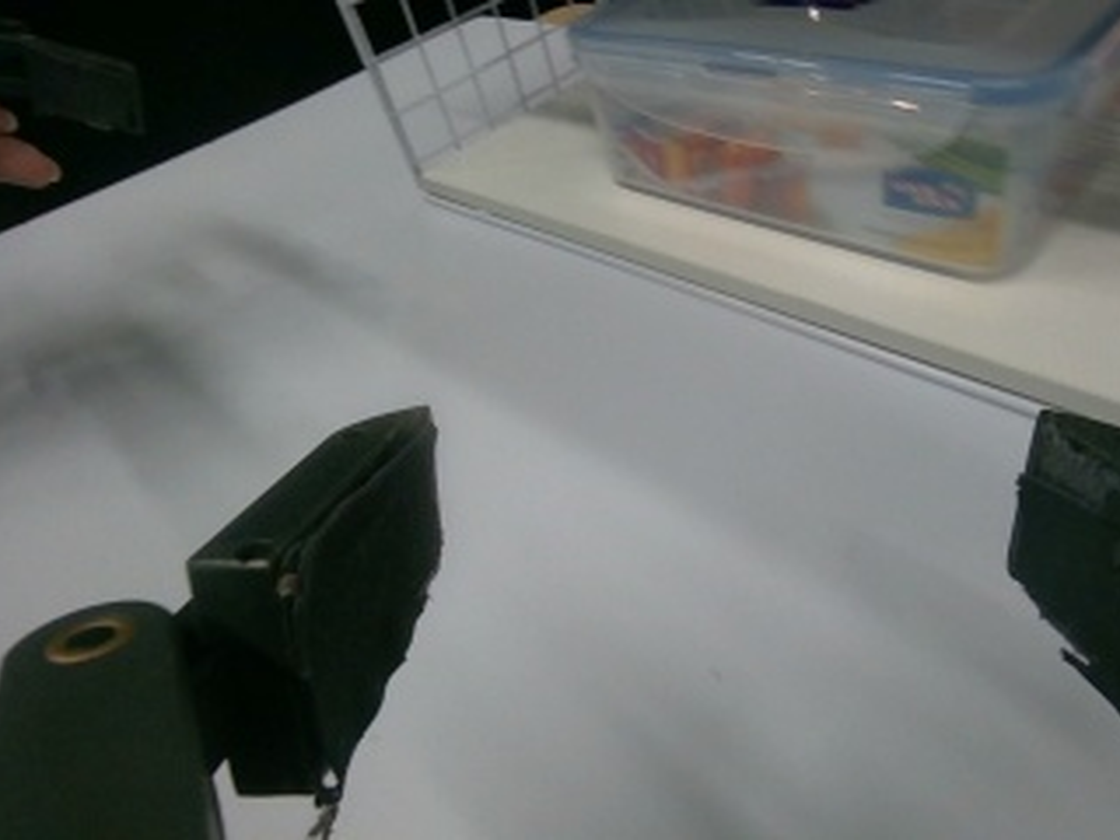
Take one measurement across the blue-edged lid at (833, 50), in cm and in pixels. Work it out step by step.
Physical span ≈ 15.8 cm
Endpoints: (610, 50), (1090, 50)
Span in pixels = 1090 − 610 = 480 px
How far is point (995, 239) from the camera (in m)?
0.234
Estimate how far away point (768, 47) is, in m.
0.243
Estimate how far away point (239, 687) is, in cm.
6.5
